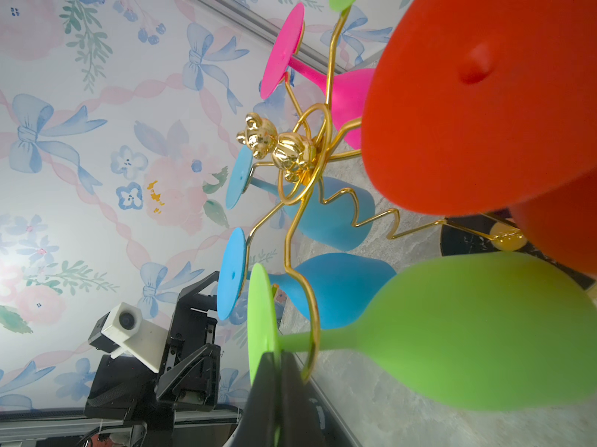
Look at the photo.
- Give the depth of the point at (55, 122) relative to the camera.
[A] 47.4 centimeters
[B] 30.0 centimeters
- [A] 47.4 centimeters
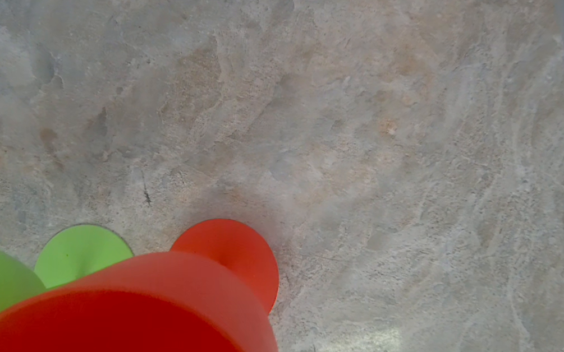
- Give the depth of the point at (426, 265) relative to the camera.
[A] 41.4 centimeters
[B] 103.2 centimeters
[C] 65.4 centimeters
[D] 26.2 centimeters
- [D] 26.2 centimeters
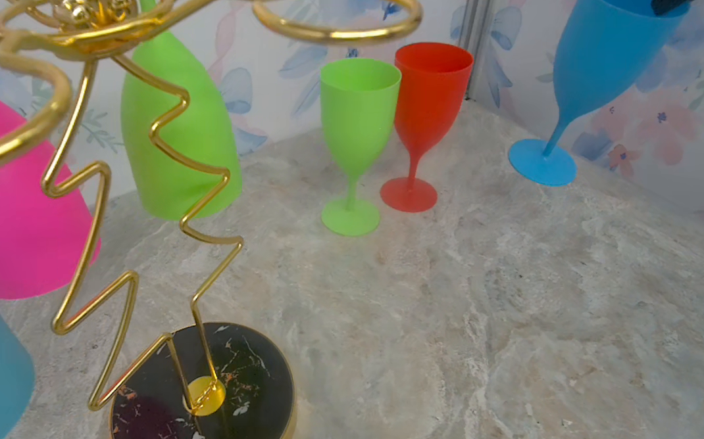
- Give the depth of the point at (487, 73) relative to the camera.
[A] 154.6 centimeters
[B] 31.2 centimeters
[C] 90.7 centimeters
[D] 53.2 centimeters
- [C] 90.7 centimeters
